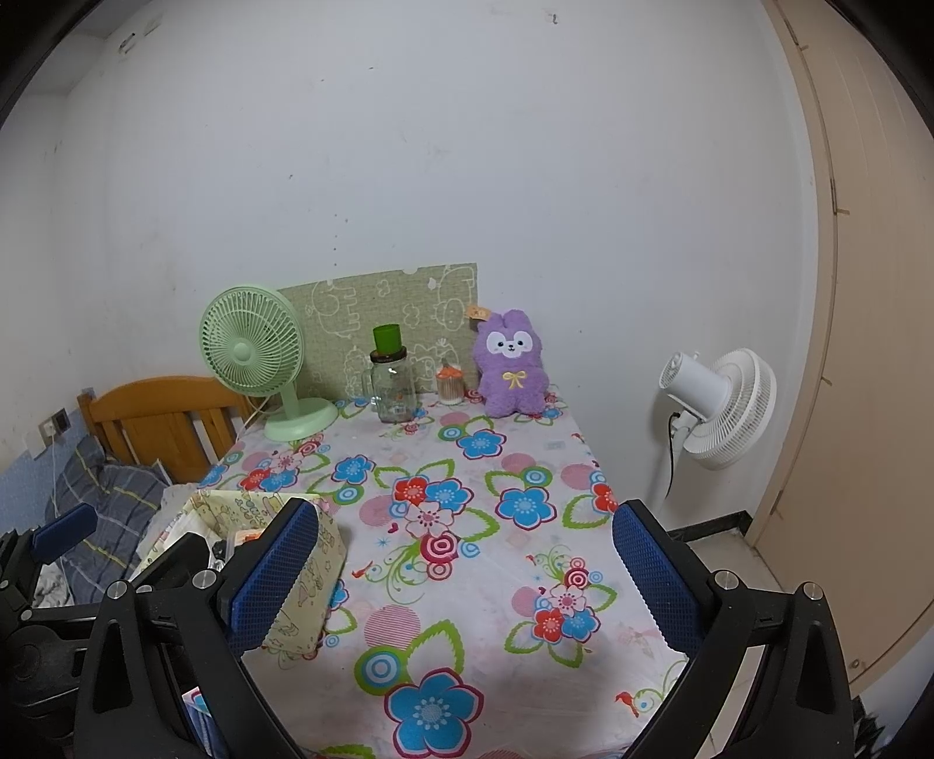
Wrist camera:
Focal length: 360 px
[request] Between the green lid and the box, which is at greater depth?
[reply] The green lid.
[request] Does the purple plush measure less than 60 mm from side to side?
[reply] No.
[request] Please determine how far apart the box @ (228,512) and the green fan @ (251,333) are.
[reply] Approx. 307 mm.
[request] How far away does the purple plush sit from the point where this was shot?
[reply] Approx. 683 mm.
